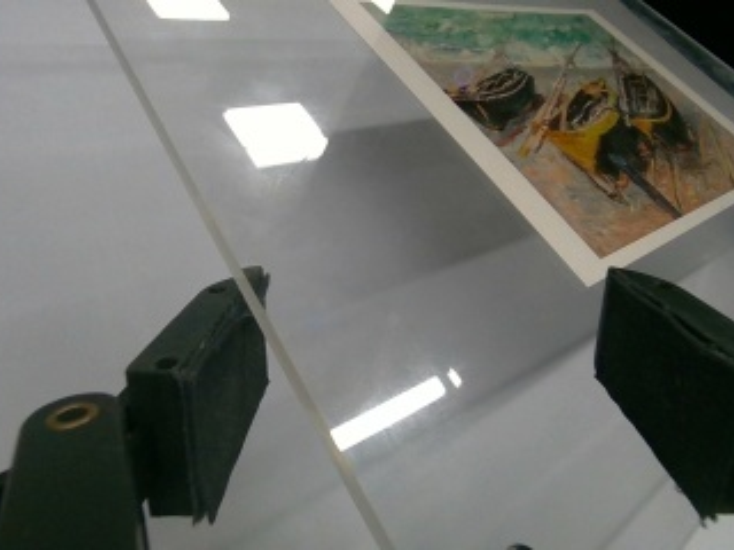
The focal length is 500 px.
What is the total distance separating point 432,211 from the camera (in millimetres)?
215

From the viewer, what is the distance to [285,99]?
0.741 ft

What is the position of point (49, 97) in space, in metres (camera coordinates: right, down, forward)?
(-0.115, -0.064, 0.181)

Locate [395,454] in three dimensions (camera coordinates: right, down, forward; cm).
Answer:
(0.9, 5.3, 14.6)

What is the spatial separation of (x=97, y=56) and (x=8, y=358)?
0.134 m

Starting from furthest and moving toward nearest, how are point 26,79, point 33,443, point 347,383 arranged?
point 26,79 > point 347,383 > point 33,443

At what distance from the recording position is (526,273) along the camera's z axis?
0.212m

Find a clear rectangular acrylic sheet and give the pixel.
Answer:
(375, 285)

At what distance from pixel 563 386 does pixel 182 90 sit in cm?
19.1

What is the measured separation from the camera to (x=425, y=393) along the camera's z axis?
0.162 m

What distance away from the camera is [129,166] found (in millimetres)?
176

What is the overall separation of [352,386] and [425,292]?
0.166ft

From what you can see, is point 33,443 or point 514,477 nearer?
point 33,443

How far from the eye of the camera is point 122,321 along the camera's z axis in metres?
0.143

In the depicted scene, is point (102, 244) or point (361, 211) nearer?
point (102, 244)

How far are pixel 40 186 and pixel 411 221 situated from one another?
0.431 feet

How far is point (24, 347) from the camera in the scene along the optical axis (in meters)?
0.130

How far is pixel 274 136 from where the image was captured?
209 mm
